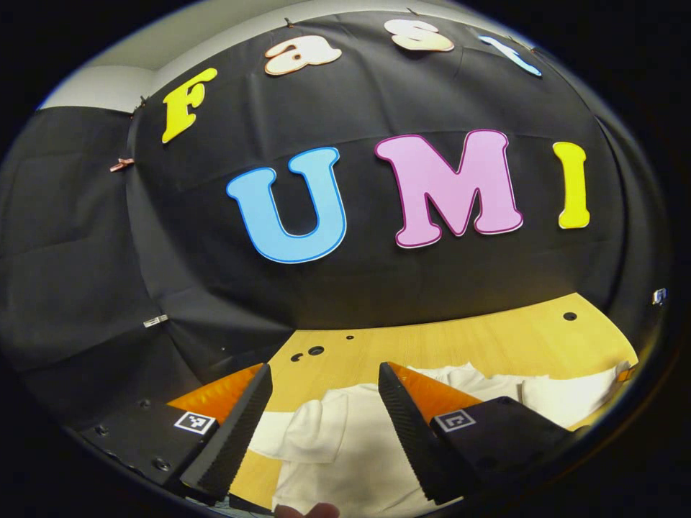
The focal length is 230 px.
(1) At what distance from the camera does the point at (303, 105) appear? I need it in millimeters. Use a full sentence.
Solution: The camera is separated from the point at (303, 105) by 484 millimeters.
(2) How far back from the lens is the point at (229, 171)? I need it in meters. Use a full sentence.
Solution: The estimated depth of the point at (229, 171) from the camera is 0.570 meters.
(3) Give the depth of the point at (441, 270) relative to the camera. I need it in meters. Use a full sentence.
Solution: Looking through the camera, the point at (441, 270) is about 0.590 meters away.
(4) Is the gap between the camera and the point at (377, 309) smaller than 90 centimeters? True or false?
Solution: true
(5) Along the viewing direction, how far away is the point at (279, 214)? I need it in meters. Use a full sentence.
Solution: The distance from the camera to the point at (279, 214) is 0.593 meters.
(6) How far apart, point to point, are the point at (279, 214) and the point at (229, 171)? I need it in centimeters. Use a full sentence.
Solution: The straight-line distance between the point at (279, 214) and the point at (229, 171) is 22.4 centimeters.
